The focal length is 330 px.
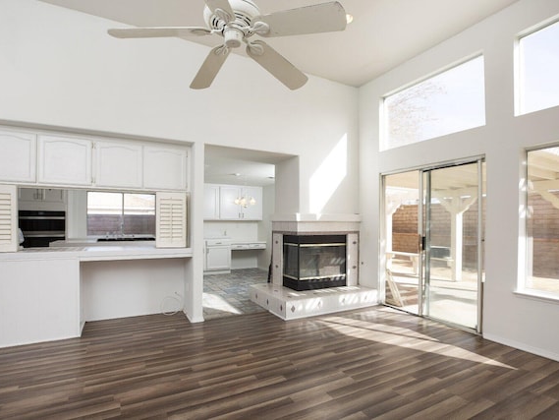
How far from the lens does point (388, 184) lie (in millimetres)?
5095

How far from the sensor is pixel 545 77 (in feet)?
10.6

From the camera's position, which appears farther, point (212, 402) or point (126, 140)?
point (126, 140)

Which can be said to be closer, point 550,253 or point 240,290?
point 550,253

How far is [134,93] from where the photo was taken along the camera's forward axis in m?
3.94

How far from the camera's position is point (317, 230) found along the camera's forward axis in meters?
5.00

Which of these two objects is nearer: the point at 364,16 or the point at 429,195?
the point at 364,16

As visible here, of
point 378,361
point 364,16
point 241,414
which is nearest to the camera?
point 241,414

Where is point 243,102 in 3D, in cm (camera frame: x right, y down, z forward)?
(-50, -150, 456)

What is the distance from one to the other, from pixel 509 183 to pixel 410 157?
1391mm

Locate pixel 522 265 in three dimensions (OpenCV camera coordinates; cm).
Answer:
(256, 58, 335)

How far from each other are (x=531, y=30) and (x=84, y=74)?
190 inches

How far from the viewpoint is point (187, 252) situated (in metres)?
4.25

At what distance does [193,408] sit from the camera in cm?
227

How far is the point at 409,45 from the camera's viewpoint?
167 inches

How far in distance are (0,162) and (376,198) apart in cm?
475

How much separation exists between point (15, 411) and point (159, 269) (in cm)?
238

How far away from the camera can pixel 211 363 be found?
2.99 m

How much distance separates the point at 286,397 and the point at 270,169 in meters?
4.94

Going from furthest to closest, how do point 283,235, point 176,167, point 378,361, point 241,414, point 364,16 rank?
point 283,235
point 176,167
point 364,16
point 378,361
point 241,414

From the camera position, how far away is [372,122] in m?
5.26

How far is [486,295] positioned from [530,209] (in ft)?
3.47

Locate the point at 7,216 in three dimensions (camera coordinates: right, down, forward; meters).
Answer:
(-2.83, 0.07, 3.48)
